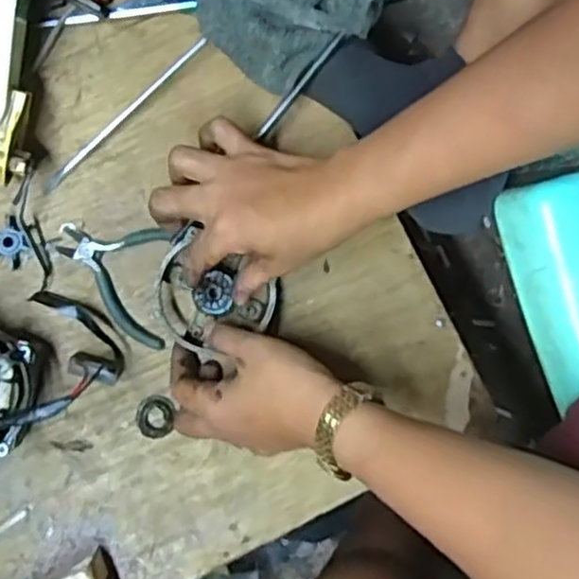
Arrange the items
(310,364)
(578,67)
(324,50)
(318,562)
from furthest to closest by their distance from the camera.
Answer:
(318,562) > (324,50) > (310,364) > (578,67)

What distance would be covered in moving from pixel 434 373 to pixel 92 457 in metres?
0.256

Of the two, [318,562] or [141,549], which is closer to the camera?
[141,549]

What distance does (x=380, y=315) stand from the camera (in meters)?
0.560

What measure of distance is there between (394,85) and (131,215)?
0.724ft

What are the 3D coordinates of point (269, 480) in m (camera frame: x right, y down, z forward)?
(-0.016, 0.131, 0.557)

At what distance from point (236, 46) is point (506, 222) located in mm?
229

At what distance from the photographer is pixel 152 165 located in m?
0.548

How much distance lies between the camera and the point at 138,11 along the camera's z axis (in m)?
0.536

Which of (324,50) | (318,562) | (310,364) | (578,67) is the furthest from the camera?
(318,562)

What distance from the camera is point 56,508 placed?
0.547 meters

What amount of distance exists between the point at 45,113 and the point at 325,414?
1.010ft

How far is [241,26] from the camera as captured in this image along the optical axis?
1.631ft

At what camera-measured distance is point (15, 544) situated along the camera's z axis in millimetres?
542

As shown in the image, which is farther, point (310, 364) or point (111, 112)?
point (111, 112)

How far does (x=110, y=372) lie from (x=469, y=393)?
261 mm

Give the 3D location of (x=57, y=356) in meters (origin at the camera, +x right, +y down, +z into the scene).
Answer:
(-0.172, 0.046, 0.543)

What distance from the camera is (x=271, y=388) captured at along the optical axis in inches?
18.42

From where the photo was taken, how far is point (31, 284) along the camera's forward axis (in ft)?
1.757

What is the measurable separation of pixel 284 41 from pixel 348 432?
268mm

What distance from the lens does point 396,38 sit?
2.801 ft

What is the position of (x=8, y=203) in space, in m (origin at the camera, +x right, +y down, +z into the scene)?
(-0.213, -0.066, 0.535)
